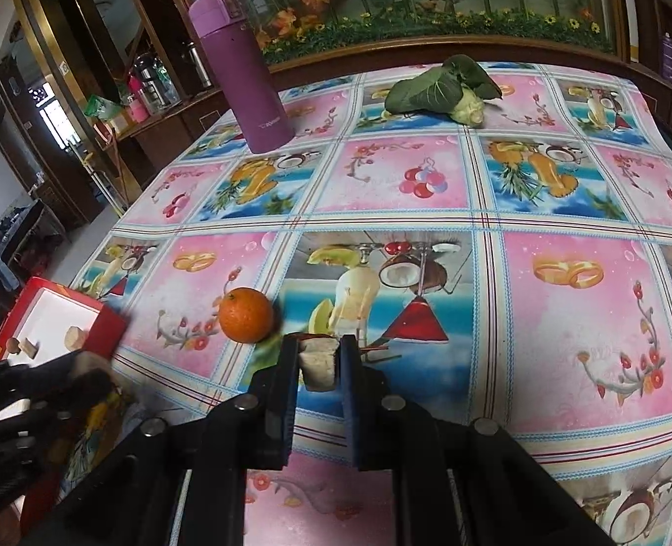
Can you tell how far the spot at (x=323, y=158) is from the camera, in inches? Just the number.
12.1
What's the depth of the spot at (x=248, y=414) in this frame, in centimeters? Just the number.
6.8
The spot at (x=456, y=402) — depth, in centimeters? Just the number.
12.6
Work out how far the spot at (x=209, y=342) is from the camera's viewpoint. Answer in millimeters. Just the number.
187
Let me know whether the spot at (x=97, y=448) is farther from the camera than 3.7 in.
yes
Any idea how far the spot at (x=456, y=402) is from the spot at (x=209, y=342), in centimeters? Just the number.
15.5
